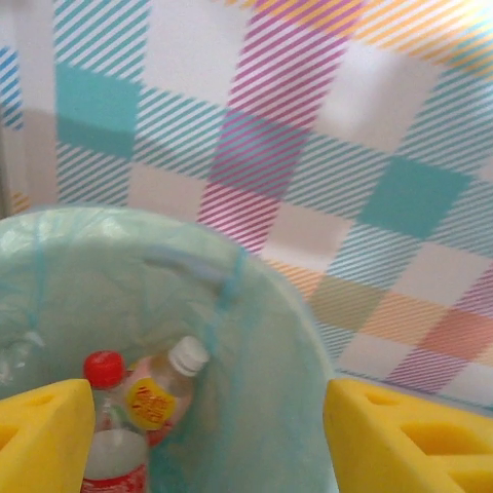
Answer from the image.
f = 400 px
Operator: If a card slides sideways across the lens and the white cap at column 187, row 356 is still visible after the red cap at column 103, row 367 is hidden, which side did the card come from, right or left?
1) right 2) left
Robot: 2
Operator: If you walked around to the far side and faced the camera, would the red cap at column 103, row 367 be on your left or right relative to the white cap at column 187, row 356?
1) right 2) left
Robot: 1
Operator: If every pixel's x were replaced by width minus x, which side would the light blue-green bag at column 64, row 285 land on, right or left?
1) right 2) left
Robot: 1
Operator: To get the light blue-green bag at column 64, row 285 more centred, should the arm rotate the camera a bit left?
1) no 2) yes
Robot: 2
